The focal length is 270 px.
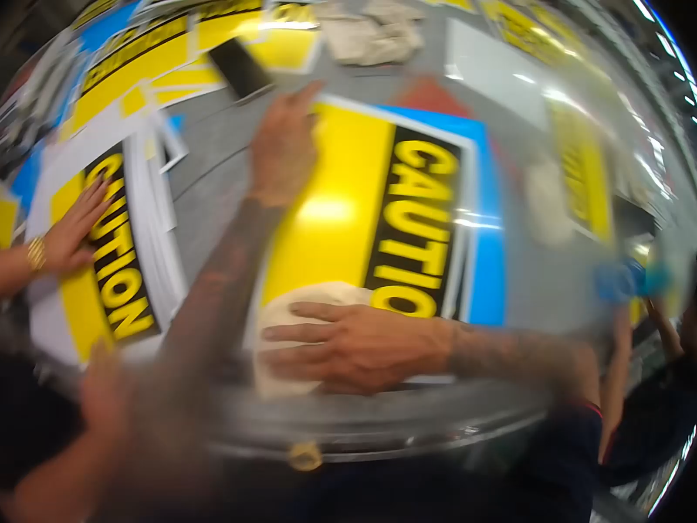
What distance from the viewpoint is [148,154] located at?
0.294 meters

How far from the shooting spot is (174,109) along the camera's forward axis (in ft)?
0.982

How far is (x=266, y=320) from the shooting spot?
0.302 m

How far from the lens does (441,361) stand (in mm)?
253

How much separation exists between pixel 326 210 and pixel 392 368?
19.5cm

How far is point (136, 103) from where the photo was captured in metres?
0.285

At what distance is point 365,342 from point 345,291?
0.070 meters

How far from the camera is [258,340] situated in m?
0.297

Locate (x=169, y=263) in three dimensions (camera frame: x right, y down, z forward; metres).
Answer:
(-0.235, 0.003, 0.297)

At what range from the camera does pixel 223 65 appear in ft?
1.707

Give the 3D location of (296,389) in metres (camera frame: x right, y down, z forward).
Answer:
(-0.058, 0.148, 0.280)

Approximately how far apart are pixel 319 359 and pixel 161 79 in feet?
1.679

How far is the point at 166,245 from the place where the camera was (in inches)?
11.72

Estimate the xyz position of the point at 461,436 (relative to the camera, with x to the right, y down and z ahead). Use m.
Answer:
(0.172, 0.253, 0.306)

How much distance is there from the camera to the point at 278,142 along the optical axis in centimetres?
26.7

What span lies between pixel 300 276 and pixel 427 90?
1.124ft

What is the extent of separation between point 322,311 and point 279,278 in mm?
66
